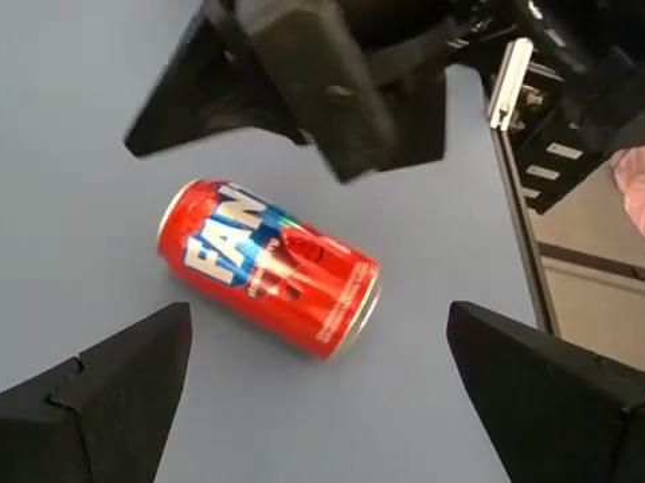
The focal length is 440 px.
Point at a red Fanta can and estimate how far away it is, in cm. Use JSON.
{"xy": [269, 269], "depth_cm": 22.6}
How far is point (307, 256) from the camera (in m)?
0.230
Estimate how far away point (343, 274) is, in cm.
22.9
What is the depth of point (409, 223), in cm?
37.4
